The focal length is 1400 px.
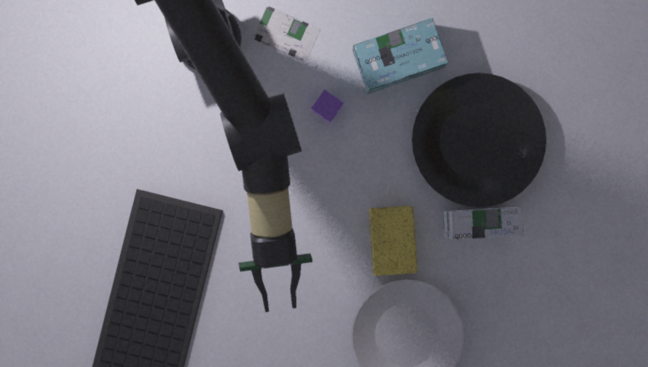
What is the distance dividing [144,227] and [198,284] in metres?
0.115

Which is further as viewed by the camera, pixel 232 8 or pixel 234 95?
pixel 232 8

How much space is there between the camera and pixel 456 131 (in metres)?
2.057

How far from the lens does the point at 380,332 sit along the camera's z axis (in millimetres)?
2054

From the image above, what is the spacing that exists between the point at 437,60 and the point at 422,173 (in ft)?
0.549

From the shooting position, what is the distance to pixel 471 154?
2057 mm

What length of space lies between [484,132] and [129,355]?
0.613m

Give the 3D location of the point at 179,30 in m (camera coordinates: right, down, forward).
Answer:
(-0.165, -0.174, 1.604)

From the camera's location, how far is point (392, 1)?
6.775ft

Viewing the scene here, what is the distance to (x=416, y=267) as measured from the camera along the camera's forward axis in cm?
202.7

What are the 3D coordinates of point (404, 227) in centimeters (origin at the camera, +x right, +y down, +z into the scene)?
(11.7, 6.4, 202.7)

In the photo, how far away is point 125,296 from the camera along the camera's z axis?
204.4cm

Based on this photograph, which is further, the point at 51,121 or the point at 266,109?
the point at 51,121

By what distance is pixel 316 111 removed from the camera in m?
2.029

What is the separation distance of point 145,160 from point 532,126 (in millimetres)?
569

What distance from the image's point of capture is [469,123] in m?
2.057

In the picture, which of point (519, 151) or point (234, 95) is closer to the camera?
point (234, 95)

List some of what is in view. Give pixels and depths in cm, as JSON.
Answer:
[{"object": "plate", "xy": [479, 140], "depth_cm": 205.7}]
